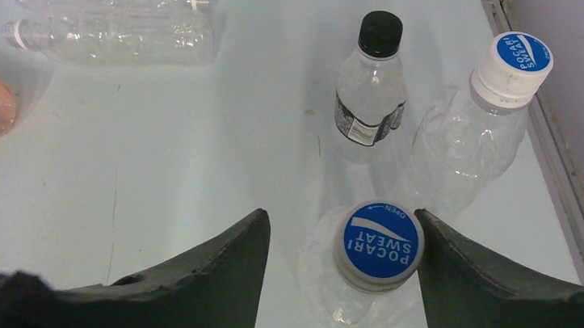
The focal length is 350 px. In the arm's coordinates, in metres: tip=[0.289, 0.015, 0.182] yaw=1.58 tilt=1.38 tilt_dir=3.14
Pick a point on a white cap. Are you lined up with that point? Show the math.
White cap: pixel (510, 73)
Going straight down, the gripper lands at: (331, 292)
Gap right in the image ≈ 0.077 m
Gap up in the image ≈ 0.058 m
Image right, in the arm's axes = (cos(yaw), sin(yaw)) = (cos(1.58), sin(1.58)) = (-0.009, 1.000)
Image up, in the arm's axes = (-sin(yaw), cos(yaw)) = (-1.000, -0.009)
Move = gap right × image right + gap up × image up = 0.077 × (-0.009, 1.000) + 0.058 × (-1.000, -0.009) = (-0.059, 0.076) m
Goal = tip + move = (0.289, 0.015) + (-0.059, 0.076) = (0.230, 0.091) m
Distance to move = √((-0.059)² + 0.076²) = 0.096 m
Lined up (within 0.02 m)? 0.096 ≥ 0.02, so no
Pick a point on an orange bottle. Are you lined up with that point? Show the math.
Orange bottle: pixel (6, 110)
Going straight down, the gripper lands at: (331, 292)
Gap right in the image ≈ -0.326 m
Gap up in the image ≈ 0.169 m
Image right, in the arm's axes = (cos(yaw), sin(yaw)) = (cos(1.58), sin(1.58)) = (-0.009, 1.000)
Image up, in the arm's axes = (-sin(yaw), cos(yaw)) = (-1.000, -0.009)
Move = gap right × image right + gap up × image up = -0.326 × (-0.009, 1.000) + 0.169 × (-1.000, -0.009) = (-0.166, -0.328) m
Goal = tip + move = (0.289, 0.015) + (-0.166, -0.328) = (0.123, -0.313) m
Distance to move = √((-0.166)² + (-0.328)²) = 0.368 m
Lined up (within 0.02 m)? 0.368 ≥ 0.02, so no
